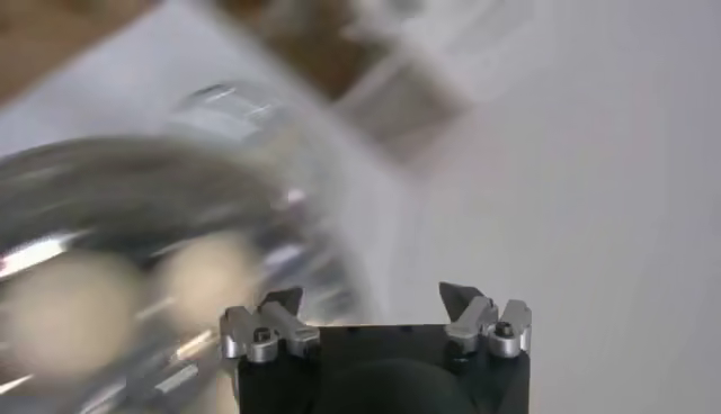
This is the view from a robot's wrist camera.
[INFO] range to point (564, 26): 633 mm
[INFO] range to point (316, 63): 766 mm
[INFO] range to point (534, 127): 587 mm
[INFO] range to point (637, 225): 423 mm
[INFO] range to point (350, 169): 743 mm
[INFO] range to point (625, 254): 420 mm
